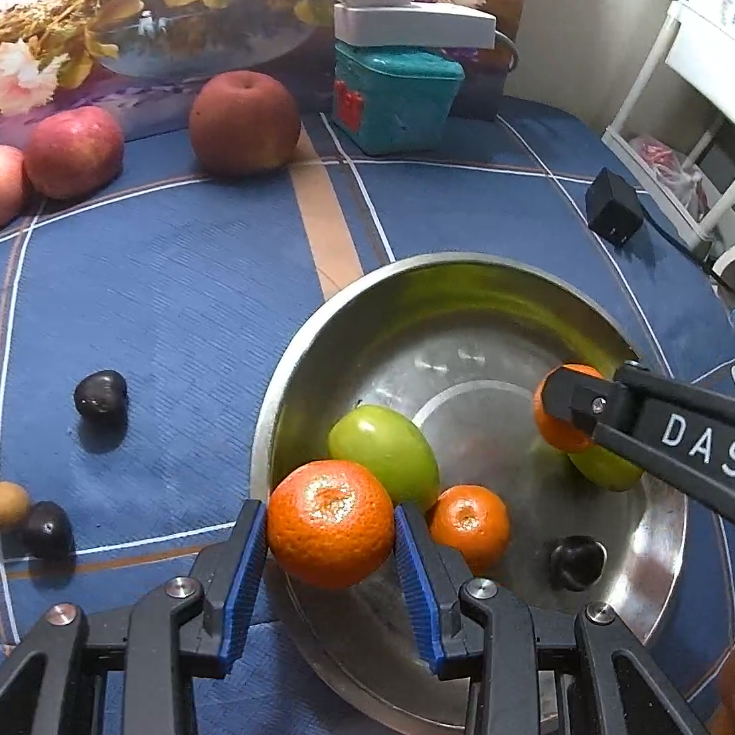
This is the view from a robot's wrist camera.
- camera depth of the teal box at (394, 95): 22.1 centimeters.
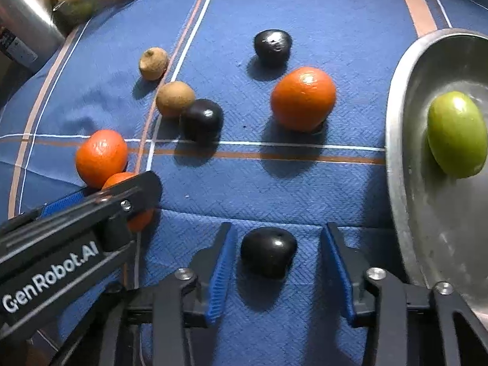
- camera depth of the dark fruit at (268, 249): 10.7 centimeters.
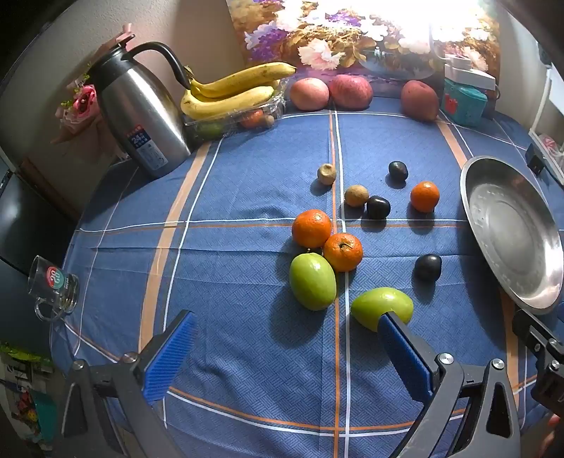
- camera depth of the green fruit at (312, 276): 17.7 centimeters.
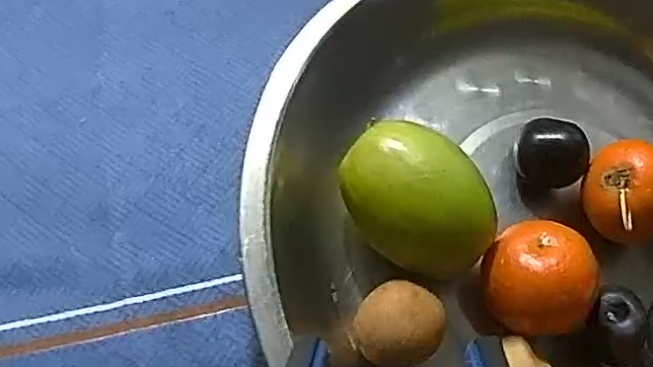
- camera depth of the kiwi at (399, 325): 16.8 centimeters.
